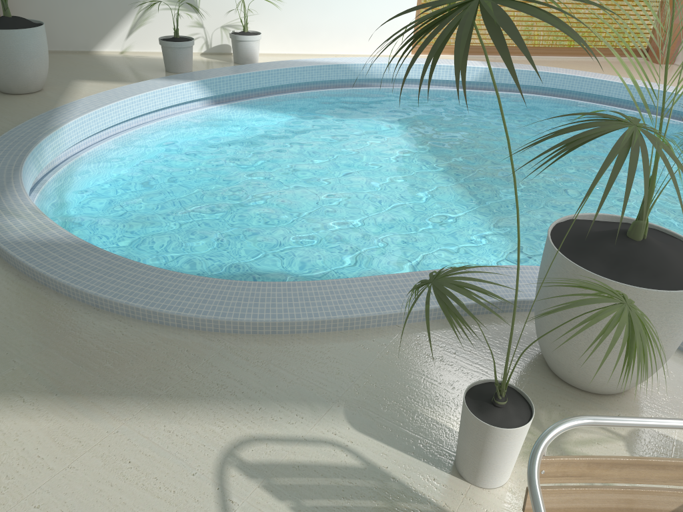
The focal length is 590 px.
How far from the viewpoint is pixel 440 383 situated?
2.64 meters

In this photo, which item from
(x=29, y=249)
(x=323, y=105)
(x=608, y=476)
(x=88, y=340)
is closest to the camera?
(x=608, y=476)

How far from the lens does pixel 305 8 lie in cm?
805

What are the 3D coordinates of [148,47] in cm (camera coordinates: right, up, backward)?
(-257, 277, -787)

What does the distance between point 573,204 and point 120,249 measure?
12.0ft

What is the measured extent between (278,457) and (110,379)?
2.78ft

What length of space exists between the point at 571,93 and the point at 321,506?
24.8ft

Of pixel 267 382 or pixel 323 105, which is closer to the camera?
pixel 267 382

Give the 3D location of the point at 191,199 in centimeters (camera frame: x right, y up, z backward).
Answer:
(-120, 45, -470)

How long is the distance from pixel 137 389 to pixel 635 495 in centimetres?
189

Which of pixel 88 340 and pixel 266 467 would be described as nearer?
pixel 266 467

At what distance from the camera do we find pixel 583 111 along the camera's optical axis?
25.1 ft

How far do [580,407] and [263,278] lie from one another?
6.62 ft

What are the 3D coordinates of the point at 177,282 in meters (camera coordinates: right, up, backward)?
(-0.85, -0.14, -3.07)

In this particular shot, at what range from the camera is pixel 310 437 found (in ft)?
7.63

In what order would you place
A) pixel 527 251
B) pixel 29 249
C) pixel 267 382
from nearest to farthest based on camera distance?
pixel 267 382 → pixel 29 249 → pixel 527 251

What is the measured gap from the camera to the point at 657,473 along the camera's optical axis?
1465mm

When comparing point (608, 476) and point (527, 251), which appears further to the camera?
point (527, 251)

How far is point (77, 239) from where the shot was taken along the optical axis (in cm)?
339

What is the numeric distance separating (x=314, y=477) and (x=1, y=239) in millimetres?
2347

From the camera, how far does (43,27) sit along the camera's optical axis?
589cm

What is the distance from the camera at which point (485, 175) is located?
5531 millimetres

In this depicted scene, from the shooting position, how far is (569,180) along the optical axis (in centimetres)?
554
